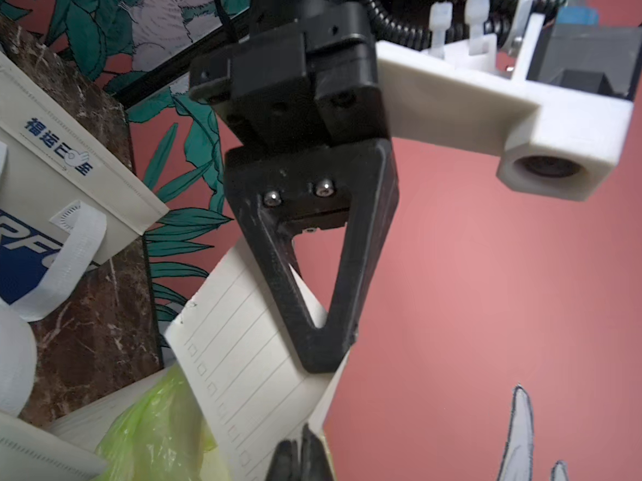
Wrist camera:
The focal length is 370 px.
Relative to my fingers, the white lined paper receipt is on my left.
The axial distance from the jaws to the white lined paper receipt is 40 mm.
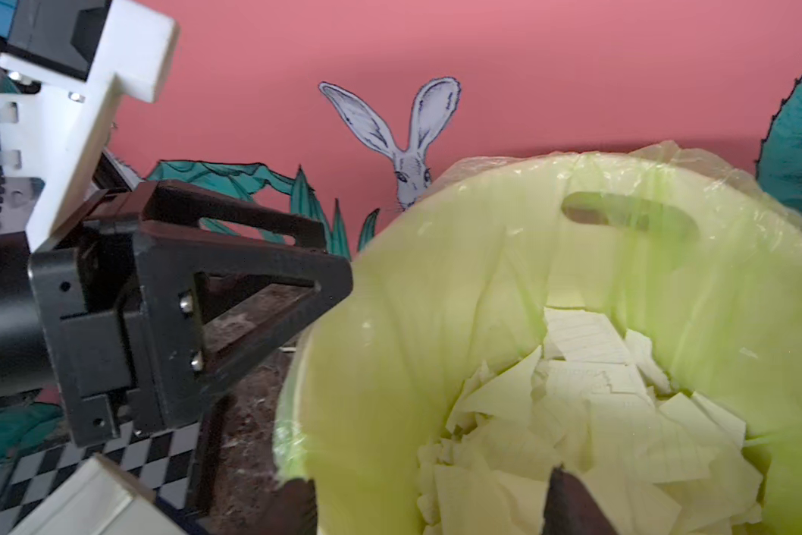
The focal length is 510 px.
Relative to my fingers, the pale green bag-lined bin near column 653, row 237 is on my right.
The axial distance from the jaws to the pale green bag-lined bin is 226 mm.
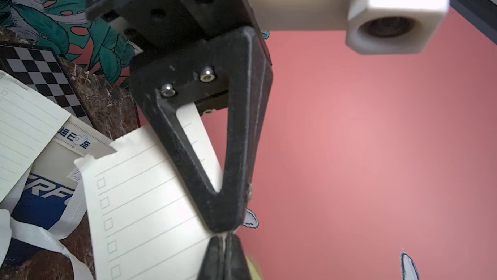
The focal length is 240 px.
Relative to my fingers, the thin white paper receipt strip near column 149, row 232 is on my left.
The axial distance from the jaws to the thin white paper receipt strip near column 149, row 232 is 13 mm.
